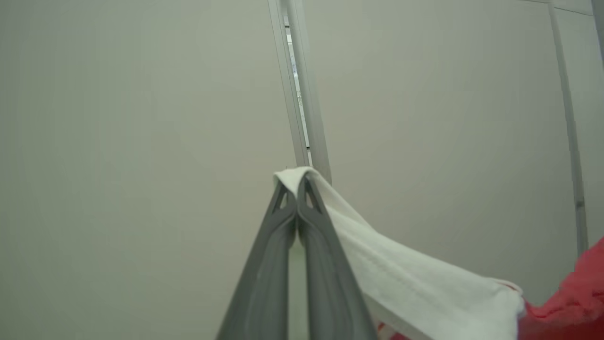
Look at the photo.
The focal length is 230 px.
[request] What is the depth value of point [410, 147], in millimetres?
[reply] 606 millimetres
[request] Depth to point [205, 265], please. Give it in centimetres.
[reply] 46.3 centimetres
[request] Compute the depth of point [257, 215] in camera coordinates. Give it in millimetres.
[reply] 492 millimetres
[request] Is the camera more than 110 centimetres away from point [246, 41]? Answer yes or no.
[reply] no
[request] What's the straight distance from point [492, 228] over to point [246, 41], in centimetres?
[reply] 86.8 centimetres
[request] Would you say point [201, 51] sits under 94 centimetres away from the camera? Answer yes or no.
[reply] yes
